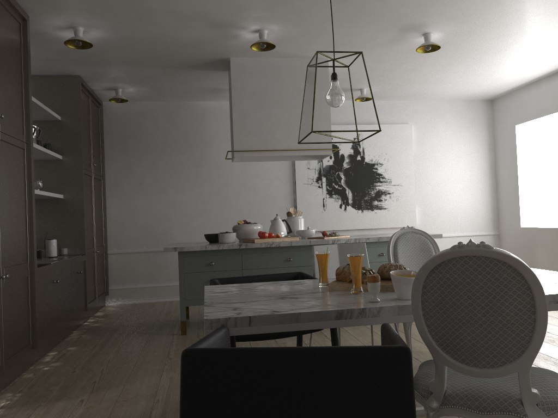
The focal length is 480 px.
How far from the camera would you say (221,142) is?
5.87m

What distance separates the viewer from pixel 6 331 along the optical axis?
281cm

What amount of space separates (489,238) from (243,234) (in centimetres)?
374

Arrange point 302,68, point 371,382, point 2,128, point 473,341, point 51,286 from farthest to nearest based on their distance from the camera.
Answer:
point 302,68
point 51,286
point 2,128
point 473,341
point 371,382

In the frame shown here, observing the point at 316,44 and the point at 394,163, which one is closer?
the point at 316,44

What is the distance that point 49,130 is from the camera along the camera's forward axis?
180 inches

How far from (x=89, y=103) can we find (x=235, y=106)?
1805 mm

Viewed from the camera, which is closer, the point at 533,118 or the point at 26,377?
the point at 26,377

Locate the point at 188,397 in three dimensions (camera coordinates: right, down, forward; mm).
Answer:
(-221, 463, 1185)

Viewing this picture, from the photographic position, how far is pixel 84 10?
3.26 m

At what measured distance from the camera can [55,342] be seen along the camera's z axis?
3.72 metres

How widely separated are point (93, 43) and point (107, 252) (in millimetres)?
2576

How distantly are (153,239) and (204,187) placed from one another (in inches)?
33.5

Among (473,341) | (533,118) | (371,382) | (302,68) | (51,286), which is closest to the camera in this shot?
(371,382)

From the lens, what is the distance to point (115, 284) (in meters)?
5.64

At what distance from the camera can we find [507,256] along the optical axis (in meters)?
1.28

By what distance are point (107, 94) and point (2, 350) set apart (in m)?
3.35

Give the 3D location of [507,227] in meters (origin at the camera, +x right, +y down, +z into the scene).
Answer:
(2.93, 0.24, 6.20)

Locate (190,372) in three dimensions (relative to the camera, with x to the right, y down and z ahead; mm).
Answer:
(-218, 405, 1196)

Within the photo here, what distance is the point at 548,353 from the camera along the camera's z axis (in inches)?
119

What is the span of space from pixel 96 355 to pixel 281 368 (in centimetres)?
268

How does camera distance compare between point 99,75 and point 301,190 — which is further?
point 301,190

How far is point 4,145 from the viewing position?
113 inches
